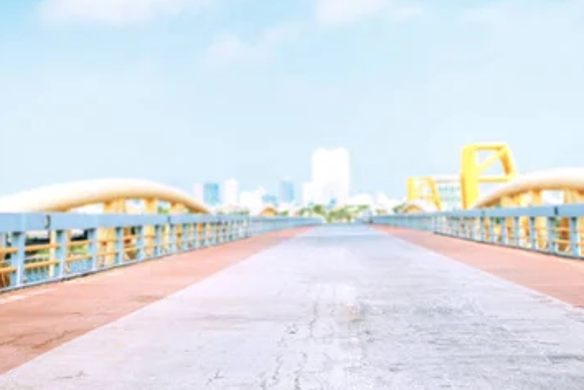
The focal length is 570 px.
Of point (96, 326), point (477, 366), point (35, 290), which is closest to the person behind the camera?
point (477, 366)

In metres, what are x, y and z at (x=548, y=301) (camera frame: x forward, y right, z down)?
(6.68, 3.15, 1.32)

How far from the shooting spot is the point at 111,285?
9.80 m

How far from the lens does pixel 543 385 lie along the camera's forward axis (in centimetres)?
335

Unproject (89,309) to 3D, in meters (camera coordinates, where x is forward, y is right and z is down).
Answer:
(7.10, -2.33, 1.34)

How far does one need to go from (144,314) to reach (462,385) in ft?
13.6

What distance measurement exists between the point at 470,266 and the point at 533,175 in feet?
60.9

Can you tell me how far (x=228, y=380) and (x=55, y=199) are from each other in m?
19.9

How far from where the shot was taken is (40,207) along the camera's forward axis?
20963 mm

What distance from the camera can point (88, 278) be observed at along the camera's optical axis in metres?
11.0

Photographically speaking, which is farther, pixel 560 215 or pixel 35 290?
pixel 560 215

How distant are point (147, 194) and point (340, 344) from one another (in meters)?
23.7

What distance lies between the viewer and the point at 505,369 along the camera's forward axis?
374cm

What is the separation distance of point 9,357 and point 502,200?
33.1m

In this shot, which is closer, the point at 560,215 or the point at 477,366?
the point at 477,366

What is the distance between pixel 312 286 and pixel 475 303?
2.77 m

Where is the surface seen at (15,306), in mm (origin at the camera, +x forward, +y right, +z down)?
(7530, -3334, 1352)

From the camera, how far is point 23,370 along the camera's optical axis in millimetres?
4270

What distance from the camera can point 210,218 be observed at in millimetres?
22347

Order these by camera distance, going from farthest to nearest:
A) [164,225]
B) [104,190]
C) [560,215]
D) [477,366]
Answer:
1. [104,190]
2. [164,225]
3. [560,215]
4. [477,366]

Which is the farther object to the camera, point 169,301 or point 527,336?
point 169,301

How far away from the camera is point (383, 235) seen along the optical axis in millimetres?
34009

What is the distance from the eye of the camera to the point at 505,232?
18.6 metres
